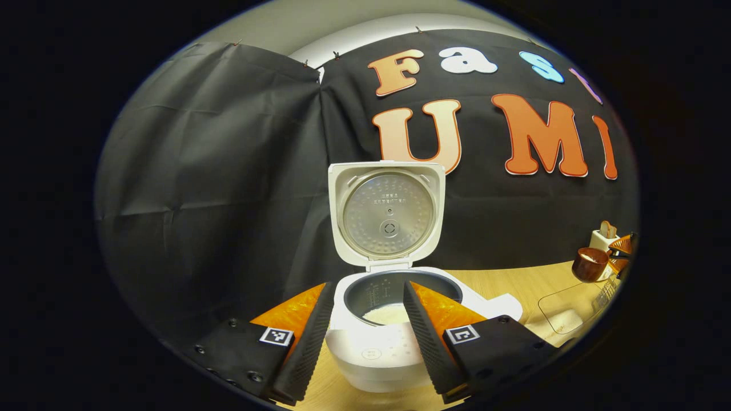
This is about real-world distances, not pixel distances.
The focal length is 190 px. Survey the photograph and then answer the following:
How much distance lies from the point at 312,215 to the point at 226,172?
0.39 meters

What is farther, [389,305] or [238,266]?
[238,266]

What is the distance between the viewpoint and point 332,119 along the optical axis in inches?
30.89

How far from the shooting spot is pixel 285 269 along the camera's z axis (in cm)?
61.5

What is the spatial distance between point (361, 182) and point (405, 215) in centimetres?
11.7

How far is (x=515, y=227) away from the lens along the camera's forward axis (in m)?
0.43

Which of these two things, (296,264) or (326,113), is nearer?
(296,264)

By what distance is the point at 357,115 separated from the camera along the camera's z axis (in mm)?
712

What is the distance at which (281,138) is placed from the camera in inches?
24.92

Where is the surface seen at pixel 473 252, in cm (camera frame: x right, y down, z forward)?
(37.3, 17.5, 52.8)

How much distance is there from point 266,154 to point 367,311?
65.3cm

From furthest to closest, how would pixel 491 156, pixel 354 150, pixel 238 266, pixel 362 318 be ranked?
pixel 354 150 > pixel 238 266 > pixel 491 156 > pixel 362 318

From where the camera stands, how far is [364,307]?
13.43 inches

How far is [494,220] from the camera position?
464mm

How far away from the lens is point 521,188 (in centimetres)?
38.8

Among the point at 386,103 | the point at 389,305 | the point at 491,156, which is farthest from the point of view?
the point at 386,103

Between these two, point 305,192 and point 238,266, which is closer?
point 238,266

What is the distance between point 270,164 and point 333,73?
73.3 cm

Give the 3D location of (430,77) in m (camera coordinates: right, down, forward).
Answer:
(0.241, -0.538, 0.470)

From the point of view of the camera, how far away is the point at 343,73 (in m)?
0.73

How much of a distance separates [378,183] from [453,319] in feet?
0.97

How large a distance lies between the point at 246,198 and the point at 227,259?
24.5 cm

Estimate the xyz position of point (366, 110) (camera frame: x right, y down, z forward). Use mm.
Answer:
(7, -468, 676)
